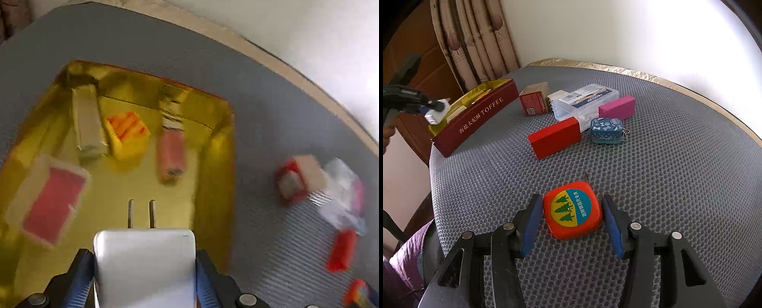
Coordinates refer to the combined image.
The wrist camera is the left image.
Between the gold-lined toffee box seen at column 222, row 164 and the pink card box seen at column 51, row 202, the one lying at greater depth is the gold-lined toffee box.
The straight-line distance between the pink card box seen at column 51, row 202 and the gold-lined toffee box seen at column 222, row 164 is 161 millimetres.
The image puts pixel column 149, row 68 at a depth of 327 millimetres.
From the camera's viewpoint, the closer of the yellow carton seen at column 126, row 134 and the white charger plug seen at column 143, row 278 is the white charger plug.
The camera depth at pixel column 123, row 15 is 384 millimetres.
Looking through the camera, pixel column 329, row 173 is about 306 millimetres away.
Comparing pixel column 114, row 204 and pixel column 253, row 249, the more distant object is pixel column 253, row 249.
